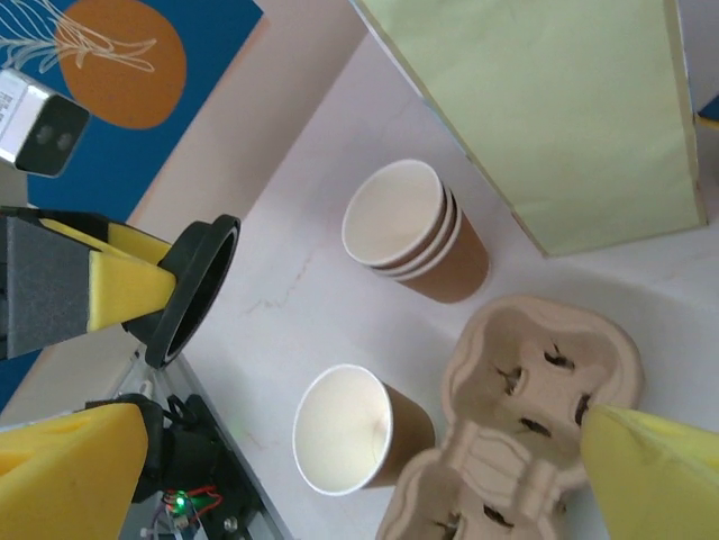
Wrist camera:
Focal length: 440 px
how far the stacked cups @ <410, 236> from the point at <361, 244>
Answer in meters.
About 0.039 m
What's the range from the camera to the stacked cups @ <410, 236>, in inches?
About 12.7 in
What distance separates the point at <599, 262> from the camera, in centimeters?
About 33.4 cm
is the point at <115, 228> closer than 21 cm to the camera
No
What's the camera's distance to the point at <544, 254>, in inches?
About 14.1 in
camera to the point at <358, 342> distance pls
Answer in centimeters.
About 44.8 cm
